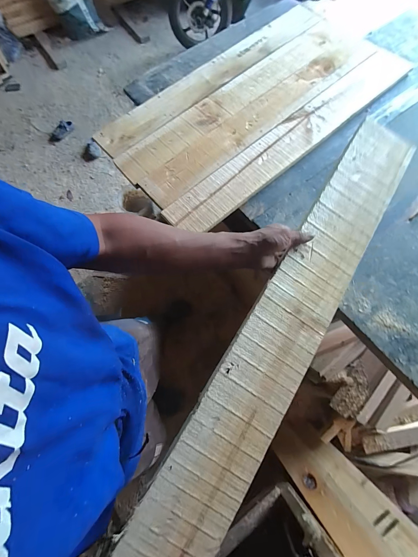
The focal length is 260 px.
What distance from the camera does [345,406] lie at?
1035 mm

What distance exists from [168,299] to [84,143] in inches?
52.86

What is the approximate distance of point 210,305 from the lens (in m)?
1.397

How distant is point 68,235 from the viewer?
0.288m

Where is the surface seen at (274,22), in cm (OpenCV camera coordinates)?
(24.8, -98.0, 98.0)

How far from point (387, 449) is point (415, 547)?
0.332m

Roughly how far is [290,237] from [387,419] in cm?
109.8

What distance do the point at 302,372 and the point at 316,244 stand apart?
23.4 cm

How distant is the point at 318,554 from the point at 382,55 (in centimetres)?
153.9

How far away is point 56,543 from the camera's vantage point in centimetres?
22.7

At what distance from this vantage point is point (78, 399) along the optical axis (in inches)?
10.89

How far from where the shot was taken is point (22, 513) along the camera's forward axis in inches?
7.65

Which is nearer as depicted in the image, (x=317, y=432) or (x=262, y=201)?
(x=262, y=201)

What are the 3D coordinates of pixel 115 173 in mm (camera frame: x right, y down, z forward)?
(-650, -725, 1723)

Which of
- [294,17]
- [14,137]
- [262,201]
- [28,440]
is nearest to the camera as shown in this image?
[28,440]

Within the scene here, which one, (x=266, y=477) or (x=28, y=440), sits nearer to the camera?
(x=28, y=440)

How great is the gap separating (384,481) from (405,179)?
123.6 centimetres

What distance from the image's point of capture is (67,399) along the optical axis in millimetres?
255

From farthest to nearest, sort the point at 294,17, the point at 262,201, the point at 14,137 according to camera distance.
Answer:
the point at 14,137, the point at 294,17, the point at 262,201

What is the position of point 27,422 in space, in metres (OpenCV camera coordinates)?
(-0.148, 0.117, 0.203)

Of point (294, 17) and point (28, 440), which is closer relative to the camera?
point (28, 440)

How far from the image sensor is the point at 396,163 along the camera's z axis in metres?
0.565

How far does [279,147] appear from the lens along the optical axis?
79.1 centimetres
